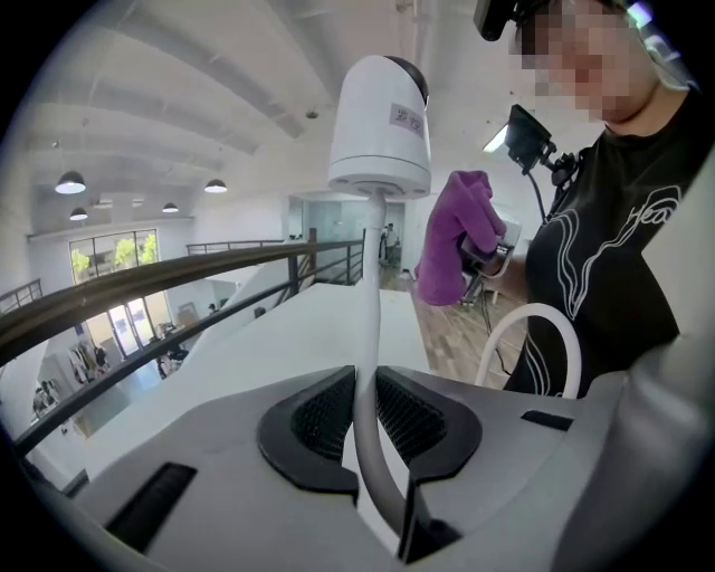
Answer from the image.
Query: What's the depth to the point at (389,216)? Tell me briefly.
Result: I'd say 5.78 metres.
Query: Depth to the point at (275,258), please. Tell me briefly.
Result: The camera is 0.86 metres from the point at (275,258).
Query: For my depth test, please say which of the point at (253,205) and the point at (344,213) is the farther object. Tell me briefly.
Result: The point at (344,213) is the farther one.
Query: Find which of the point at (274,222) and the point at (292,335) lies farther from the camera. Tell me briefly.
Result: Looks like the point at (274,222).
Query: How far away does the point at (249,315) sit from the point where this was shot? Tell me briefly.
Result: It's 2.66 metres away.
